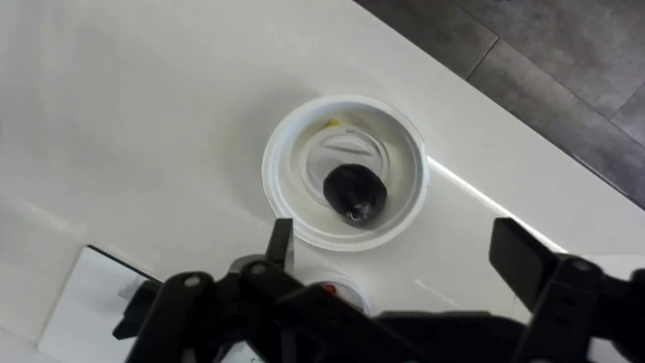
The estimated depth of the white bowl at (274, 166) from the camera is 35 centimeters.
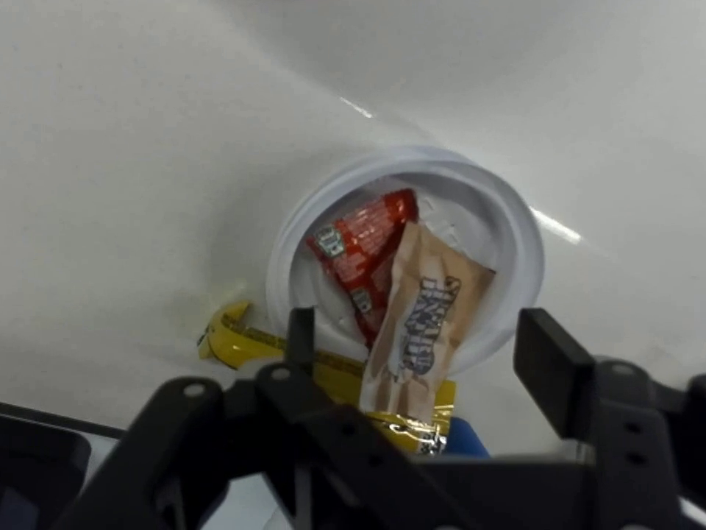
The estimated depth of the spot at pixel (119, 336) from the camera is 18 centimeters.
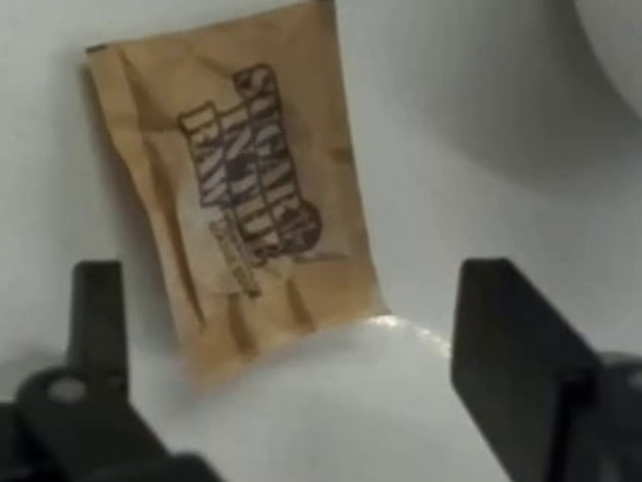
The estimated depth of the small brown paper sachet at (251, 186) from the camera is 20 centimeters.
